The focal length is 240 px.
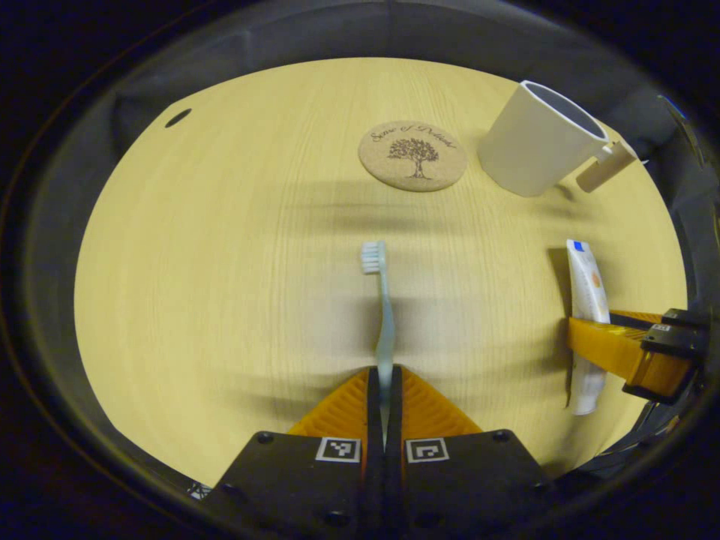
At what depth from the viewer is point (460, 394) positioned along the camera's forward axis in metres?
0.130

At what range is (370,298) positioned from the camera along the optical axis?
0.480 ft

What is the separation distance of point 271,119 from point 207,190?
107mm

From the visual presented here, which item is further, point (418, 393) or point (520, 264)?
point (520, 264)

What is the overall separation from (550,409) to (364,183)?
0.262m

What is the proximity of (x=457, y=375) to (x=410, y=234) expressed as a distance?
0.367 ft

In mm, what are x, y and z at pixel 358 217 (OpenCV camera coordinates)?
(-2, -41, 157)

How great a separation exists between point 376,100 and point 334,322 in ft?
0.792

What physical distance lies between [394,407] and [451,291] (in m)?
0.089

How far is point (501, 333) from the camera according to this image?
13.5 cm

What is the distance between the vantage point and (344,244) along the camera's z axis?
0.504 ft

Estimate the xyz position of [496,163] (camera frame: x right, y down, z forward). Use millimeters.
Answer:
(105, -96, 146)

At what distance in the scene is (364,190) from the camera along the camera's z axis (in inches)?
6.35

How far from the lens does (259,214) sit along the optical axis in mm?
164

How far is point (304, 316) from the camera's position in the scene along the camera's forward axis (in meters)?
0.146

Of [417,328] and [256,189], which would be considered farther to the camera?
[256,189]

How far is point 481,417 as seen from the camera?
124 millimetres

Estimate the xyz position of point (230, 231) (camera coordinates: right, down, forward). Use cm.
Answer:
(-10.1, -3.4, 16.4)

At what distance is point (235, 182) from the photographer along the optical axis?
175 millimetres

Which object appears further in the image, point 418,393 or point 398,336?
point 398,336

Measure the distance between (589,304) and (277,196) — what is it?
24.5cm
